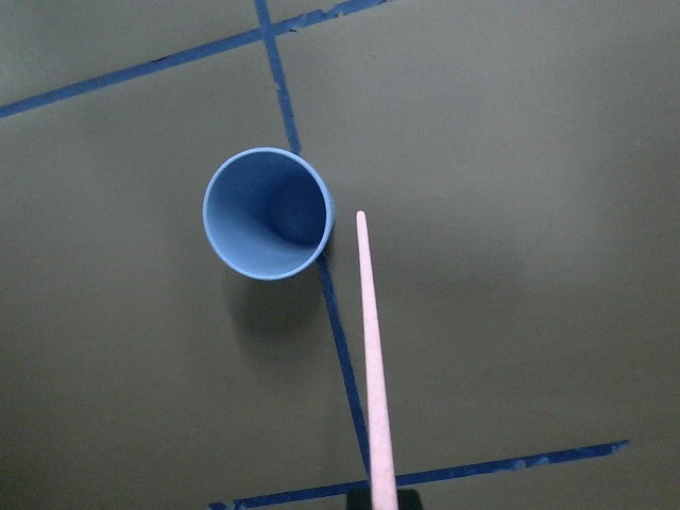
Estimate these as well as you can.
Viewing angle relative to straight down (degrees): 10
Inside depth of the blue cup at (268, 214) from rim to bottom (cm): 11
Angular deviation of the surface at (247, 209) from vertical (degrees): 8
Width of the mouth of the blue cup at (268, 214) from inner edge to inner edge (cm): 8
